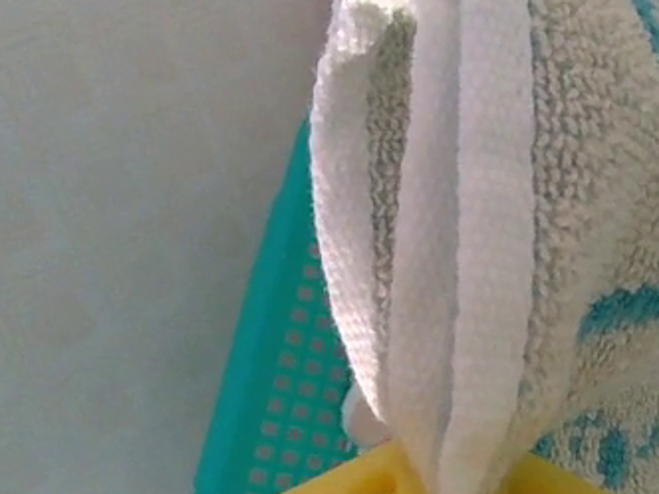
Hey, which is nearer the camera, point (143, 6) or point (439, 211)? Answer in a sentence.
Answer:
Of point (143, 6) and point (439, 211), the one in front from the camera's view is point (439, 211).
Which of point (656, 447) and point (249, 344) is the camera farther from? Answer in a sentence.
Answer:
For point (656, 447) versus point (249, 344), the deeper object is point (249, 344).
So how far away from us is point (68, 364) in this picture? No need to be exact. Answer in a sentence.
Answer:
The range from the camera to point (68, 364) is 37 centimeters.
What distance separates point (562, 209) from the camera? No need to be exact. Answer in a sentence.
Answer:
The range from the camera to point (562, 209) is 7 centimeters.
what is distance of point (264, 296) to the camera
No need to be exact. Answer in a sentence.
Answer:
Point (264, 296) is at a depth of 35 centimeters.
